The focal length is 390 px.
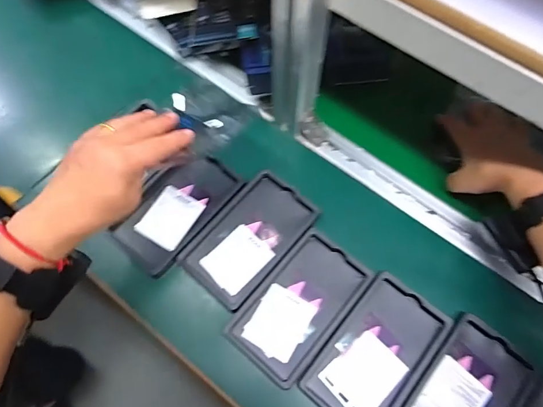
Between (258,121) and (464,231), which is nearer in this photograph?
(464,231)

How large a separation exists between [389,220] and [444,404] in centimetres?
21.3

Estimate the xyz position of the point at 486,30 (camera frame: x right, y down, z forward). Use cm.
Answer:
(16.6, -13.3, 30.9)

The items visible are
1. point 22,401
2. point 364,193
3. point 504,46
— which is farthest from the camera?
point 22,401

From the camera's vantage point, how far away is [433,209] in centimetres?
49.7

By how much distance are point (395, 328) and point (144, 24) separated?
0.552m

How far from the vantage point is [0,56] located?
0.707m

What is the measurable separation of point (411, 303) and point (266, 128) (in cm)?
28.5

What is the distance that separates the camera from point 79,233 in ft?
1.069

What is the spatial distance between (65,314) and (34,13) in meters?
0.717

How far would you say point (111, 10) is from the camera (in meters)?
0.617

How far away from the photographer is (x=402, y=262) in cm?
49.7

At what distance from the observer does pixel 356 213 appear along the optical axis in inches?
20.49

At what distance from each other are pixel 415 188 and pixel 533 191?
14.2 centimetres

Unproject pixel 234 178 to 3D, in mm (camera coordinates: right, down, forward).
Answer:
(-46, -30, 493)

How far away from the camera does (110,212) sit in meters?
0.339

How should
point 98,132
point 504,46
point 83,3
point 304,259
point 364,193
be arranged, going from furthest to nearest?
point 83,3 → point 364,193 → point 304,259 → point 98,132 → point 504,46

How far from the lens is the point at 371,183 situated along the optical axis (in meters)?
0.515

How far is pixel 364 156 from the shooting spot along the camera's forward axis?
52.6 cm

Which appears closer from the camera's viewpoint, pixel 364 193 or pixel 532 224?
pixel 532 224

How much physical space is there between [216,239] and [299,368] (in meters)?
0.173

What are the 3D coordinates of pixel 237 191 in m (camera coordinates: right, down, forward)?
(-0.043, -0.014, 0.490)
